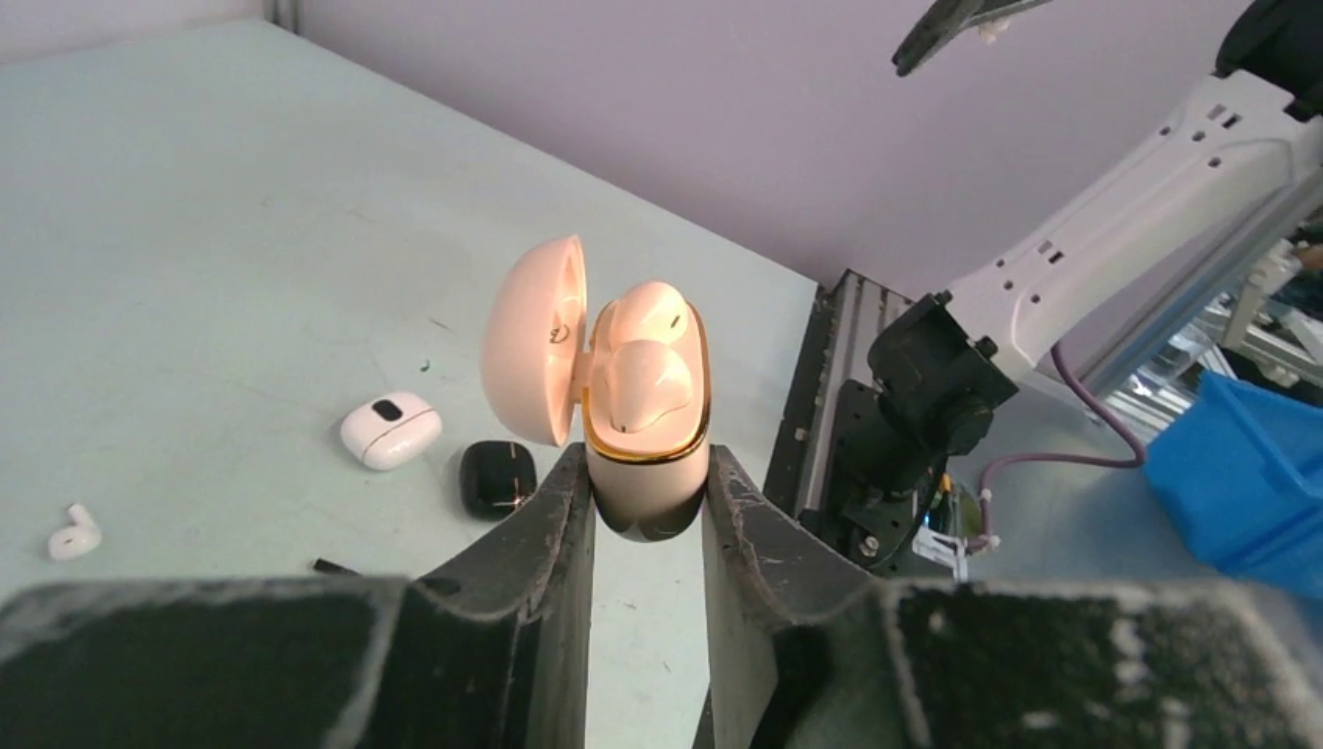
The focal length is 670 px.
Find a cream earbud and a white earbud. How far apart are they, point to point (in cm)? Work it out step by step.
Cream earbud: at (649, 319), depth: about 12.4 cm
White earbud: at (75, 539), depth: about 31.0 cm
Offset across the image: about 28.6 cm
Depth offset = 31.0 - 12.4 = 18.6 cm
Straight-line distance = sqrt(offset across the image^2 + depth offset^2) = sqrt(28.6^2 + 18.6^2) = 34.1 cm
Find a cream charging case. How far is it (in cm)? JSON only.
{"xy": [543, 359], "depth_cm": 11.1}
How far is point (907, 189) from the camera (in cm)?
70.2
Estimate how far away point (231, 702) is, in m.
0.030
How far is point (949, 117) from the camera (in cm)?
65.1
